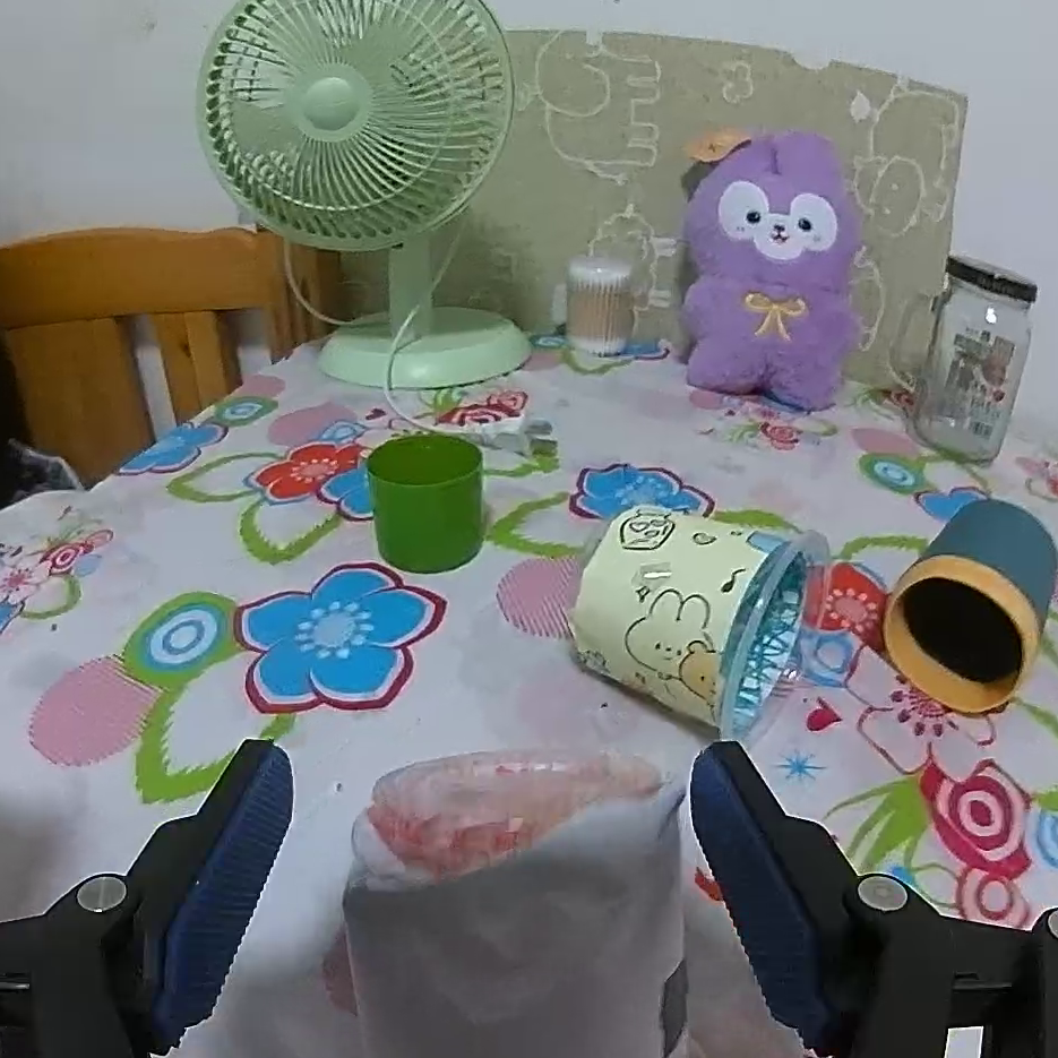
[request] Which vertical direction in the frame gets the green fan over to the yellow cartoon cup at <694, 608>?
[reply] Down
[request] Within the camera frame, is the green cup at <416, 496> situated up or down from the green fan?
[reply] Down
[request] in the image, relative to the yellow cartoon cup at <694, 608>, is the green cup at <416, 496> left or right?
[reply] Left
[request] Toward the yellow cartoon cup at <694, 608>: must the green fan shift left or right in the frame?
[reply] Right
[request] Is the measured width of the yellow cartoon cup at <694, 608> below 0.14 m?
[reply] Yes
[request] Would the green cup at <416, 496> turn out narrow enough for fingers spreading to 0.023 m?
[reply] No
